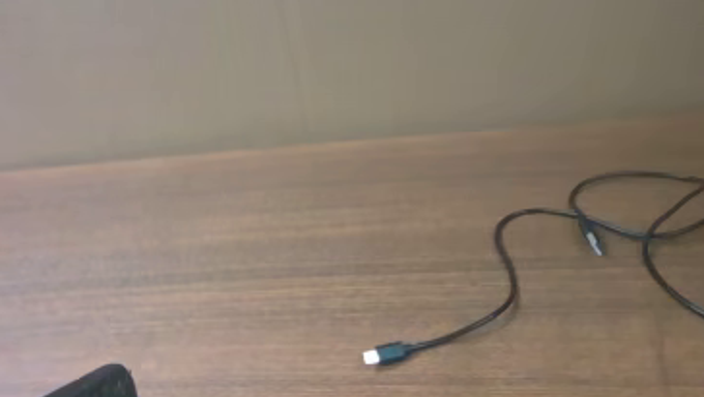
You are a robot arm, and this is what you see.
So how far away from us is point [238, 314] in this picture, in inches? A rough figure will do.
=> 17
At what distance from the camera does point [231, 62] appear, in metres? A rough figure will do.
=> 0.67
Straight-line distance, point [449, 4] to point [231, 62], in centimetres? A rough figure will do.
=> 23
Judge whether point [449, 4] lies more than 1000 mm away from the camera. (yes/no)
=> no
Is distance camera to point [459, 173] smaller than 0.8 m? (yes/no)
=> yes
